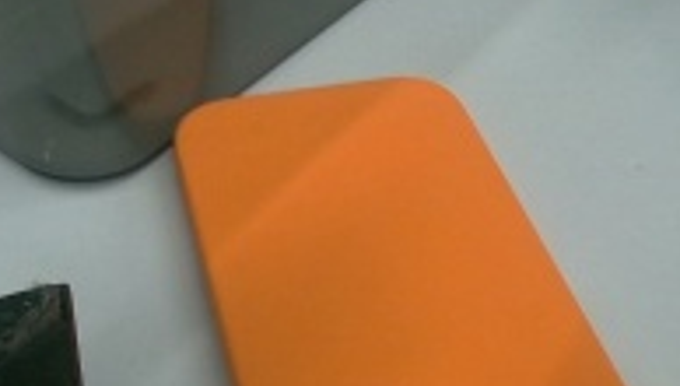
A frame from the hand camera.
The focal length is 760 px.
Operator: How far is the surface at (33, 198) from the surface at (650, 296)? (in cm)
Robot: 15.1 cm
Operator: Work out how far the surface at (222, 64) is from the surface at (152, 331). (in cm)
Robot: 7.2 cm
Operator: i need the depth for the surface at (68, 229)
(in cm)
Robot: 18.0 cm
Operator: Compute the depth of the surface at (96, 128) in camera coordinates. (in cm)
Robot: 17.8 cm
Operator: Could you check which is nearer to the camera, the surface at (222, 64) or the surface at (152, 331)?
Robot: the surface at (152, 331)
